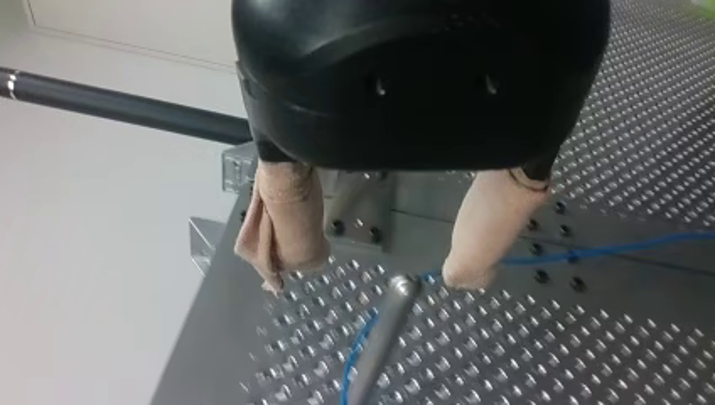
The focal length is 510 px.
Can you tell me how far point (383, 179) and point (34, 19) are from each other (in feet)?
5.534

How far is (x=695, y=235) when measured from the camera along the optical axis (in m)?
0.492

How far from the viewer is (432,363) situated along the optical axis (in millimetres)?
346

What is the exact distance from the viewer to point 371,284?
0.382 meters

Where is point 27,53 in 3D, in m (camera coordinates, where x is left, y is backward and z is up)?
(1.022, -1.560, 0.503)

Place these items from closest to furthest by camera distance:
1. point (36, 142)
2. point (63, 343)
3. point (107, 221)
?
point (63, 343), point (107, 221), point (36, 142)

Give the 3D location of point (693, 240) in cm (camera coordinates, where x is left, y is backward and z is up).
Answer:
(-31.3, -48.7, -2.1)

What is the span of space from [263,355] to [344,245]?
111mm

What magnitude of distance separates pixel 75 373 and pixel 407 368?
900 millimetres

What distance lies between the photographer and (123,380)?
3.293ft

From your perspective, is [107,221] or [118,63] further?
[118,63]

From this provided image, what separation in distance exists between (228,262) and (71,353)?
2.750 feet

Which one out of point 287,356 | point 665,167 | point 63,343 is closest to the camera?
point 287,356

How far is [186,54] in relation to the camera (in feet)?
5.504

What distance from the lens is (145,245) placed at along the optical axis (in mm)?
1225

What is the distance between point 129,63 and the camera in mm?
1624

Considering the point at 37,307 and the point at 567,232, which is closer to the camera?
the point at 567,232

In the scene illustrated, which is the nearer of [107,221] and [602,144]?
[602,144]

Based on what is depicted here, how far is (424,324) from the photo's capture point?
0.366m

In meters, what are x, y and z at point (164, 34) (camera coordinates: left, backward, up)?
(0.630, -1.629, 0.582)

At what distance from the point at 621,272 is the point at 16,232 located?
126.1 cm

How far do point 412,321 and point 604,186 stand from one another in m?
0.280

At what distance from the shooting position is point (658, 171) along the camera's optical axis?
1.833 feet
